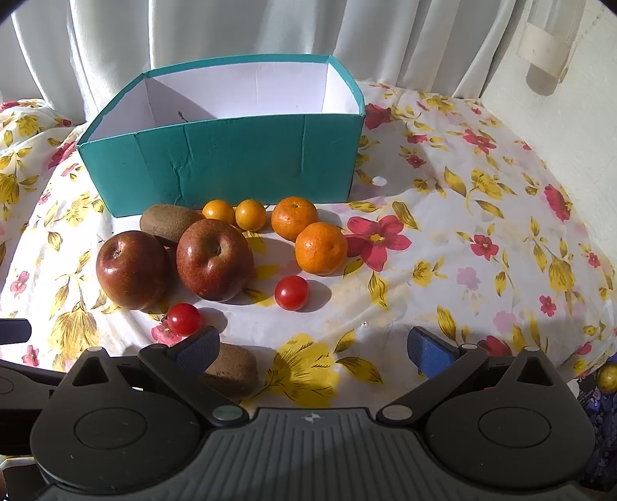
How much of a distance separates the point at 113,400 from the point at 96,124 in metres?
0.326

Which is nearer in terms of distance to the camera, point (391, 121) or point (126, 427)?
point (126, 427)

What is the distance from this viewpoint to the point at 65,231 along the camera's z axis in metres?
0.272

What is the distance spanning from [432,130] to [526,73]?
312mm

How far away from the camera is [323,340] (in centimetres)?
23.0

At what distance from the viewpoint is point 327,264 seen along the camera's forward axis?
0.798 feet

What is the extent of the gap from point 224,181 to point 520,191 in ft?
1.466

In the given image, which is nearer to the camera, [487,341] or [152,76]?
[487,341]

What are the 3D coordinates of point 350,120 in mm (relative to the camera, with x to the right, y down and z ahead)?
(33, -123, 231)

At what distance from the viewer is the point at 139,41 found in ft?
1.095

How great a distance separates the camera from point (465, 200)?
34.4cm

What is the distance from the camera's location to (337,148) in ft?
0.839

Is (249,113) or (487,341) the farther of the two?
(249,113)

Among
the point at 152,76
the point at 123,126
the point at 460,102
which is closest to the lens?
the point at 123,126

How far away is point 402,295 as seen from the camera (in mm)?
258

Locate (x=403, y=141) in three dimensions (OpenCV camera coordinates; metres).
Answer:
(0.142, -0.183, 0.404)

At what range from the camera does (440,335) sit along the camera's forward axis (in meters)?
0.239

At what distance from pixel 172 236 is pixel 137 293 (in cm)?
6.4

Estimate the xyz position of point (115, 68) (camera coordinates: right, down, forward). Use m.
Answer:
(-0.373, -0.363, 0.355)

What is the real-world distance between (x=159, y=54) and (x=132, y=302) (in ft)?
1.493

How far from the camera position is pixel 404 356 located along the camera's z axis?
22.5 cm

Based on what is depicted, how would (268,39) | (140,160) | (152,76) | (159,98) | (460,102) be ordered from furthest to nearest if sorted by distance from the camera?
1. (460,102)
2. (268,39)
3. (159,98)
4. (152,76)
5. (140,160)

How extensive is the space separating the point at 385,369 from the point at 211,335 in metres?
0.152
